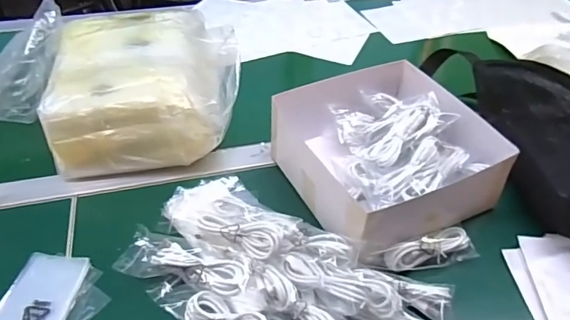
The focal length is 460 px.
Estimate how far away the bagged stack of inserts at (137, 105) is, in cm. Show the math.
Edge pixels: (42, 95), (236, 94)
Real size ≈ 25.8 cm
Apparent size = √((236 - 42)² + (95 - 94)²) = 194 px
Distance = focal length × real size / apparent size = 460 × 25.8 / 194 = 61.2 cm
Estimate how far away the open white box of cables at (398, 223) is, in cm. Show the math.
Edge pixels: (301, 198), (497, 130)
Real size ≈ 24.7 cm
Apparent size = √((497 - 301)² + (198 - 130)²) = 207 px
Distance = focal length × real size / apparent size = 460 × 24.7 / 207 = 54.9 cm
